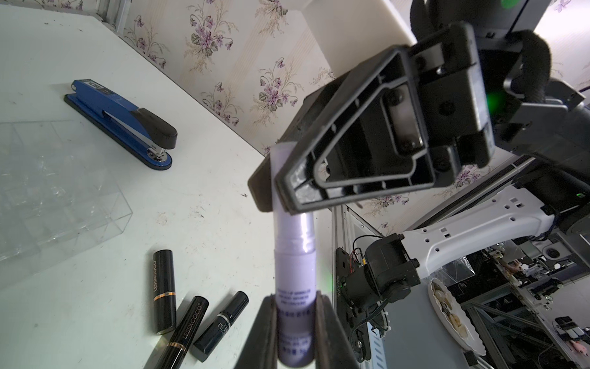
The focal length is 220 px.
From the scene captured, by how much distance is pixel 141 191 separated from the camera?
0.305m

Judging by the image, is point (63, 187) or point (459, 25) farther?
point (63, 187)

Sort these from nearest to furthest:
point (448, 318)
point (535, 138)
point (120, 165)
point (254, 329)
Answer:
point (254, 329), point (535, 138), point (120, 165), point (448, 318)

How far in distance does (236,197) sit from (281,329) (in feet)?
1.156

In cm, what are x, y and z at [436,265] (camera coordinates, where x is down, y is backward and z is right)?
(12.1, -35.0, 22.6)

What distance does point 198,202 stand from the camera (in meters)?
0.356

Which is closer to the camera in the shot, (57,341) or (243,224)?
(57,341)

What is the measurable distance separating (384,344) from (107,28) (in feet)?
2.797

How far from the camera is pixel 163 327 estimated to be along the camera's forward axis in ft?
0.718

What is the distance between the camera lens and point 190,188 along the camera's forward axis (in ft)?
1.193

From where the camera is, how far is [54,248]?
0.213 metres

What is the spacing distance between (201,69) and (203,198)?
40.5cm

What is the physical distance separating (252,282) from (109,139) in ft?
0.933

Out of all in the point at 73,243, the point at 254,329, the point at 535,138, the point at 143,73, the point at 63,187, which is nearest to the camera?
the point at 254,329

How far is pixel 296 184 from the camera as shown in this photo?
0.259 feet

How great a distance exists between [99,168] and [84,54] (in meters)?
0.257

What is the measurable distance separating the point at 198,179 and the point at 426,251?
1.301ft

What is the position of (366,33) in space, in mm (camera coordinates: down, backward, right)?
(-79, -121, 40)

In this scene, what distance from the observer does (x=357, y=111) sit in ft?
0.296

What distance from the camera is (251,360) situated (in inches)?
2.44

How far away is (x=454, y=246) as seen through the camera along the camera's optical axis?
343 mm

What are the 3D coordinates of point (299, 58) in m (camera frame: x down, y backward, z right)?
(-0.303, -0.561, 0.012)

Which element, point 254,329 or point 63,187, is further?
point 63,187
